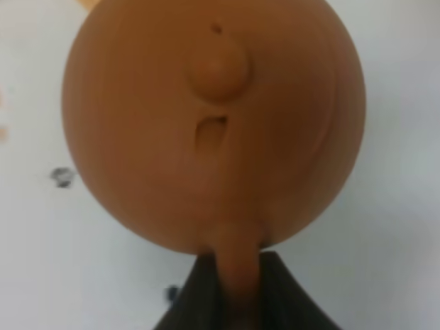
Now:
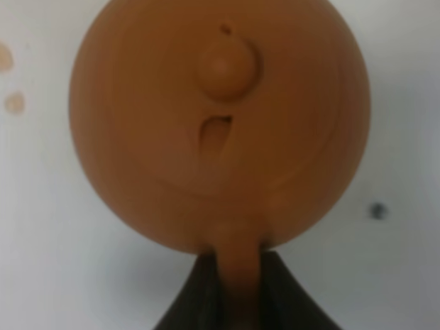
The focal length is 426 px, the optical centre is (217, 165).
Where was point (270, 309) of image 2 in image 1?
on the gripper
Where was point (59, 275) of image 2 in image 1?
[18, 266]
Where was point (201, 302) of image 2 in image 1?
on the gripper
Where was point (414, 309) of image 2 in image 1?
hidden
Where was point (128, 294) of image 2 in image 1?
[74, 284]
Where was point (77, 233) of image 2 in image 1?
[36, 233]
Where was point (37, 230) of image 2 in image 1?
[3, 229]
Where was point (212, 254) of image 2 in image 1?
on the gripper
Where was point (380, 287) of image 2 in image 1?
hidden
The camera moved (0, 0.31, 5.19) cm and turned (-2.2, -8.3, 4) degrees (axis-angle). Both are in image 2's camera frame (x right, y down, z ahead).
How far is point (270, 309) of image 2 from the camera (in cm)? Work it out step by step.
Same point in image 1: it moves with the camera, so can't triangulate
Depth: about 9.2 cm
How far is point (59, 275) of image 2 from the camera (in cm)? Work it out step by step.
Same point in image 1: (18, 266)
Lens distortion: small
Without the rotation = (18, 266) rotated by (2.2, 8.3, -4) degrees = (97, 255)
Parallax in x = 97 - 59 = 38 px
Pixels from centre = 97 - 217 = -120 px
Depth = (focal length * move right - pixels from centre * move ahead) / parallax = (426 * 0 - (-120) * 5.19) / 38 = (0 - (-622.8)) / 38 = 622.8 / 38 = 16.4 cm
